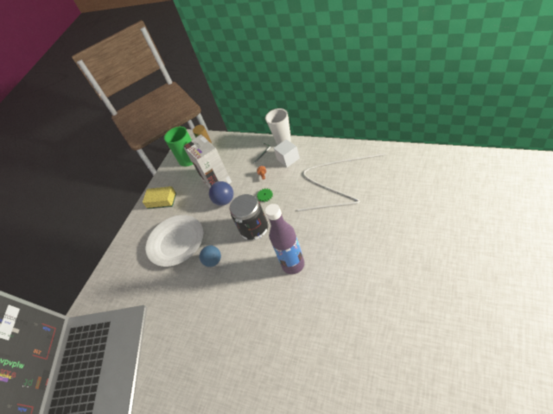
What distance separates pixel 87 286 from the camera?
112.3 centimetres

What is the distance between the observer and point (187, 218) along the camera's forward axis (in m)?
1.175

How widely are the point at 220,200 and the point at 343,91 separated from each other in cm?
62.2

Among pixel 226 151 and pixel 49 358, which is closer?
pixel 49 358

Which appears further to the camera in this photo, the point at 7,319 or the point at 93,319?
the point at 93,319

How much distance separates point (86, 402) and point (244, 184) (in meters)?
0.687

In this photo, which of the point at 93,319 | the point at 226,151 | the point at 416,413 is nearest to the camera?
the point at 416,413

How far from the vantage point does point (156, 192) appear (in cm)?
124.1

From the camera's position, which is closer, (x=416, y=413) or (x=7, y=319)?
(x=416, y=413)

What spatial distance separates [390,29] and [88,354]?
120.5 centimetres

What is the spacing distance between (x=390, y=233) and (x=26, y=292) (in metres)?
2.201

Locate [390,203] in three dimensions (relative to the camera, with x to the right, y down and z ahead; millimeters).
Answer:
(302, -8, 1068)

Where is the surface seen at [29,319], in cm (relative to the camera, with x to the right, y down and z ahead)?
(-59.0, 27.0, 96.8)

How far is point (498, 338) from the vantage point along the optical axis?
813 millimetres

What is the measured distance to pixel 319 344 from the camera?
0.885 metres

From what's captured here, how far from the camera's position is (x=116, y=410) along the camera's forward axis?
0.882m

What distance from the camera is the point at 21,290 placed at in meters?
2.341

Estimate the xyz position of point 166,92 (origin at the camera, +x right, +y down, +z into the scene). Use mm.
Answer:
(-661, -687, 2428)

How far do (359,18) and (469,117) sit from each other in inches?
19.72

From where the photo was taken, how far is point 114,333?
1001mm

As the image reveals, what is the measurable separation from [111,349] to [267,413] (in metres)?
0.417

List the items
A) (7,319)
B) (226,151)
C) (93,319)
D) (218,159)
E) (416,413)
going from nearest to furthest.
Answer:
(416,413), (7,319), (93,319), (218,159), (226,151)

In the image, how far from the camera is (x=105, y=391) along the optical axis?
91.5 cm
